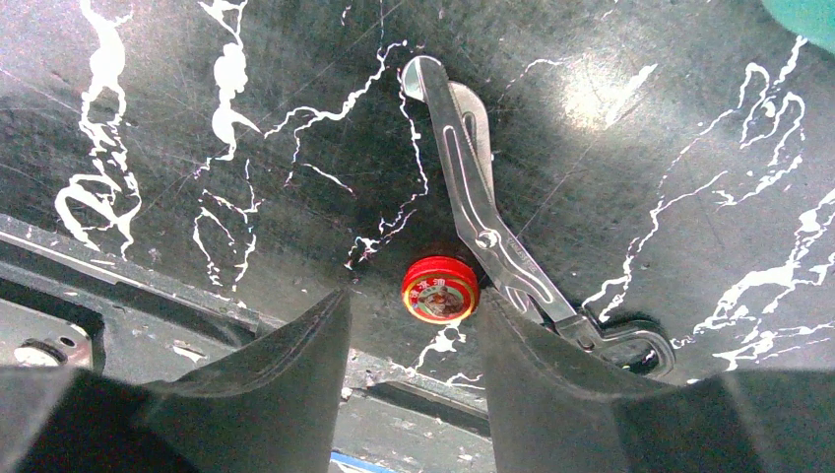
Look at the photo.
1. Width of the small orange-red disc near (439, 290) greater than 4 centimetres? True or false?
False.
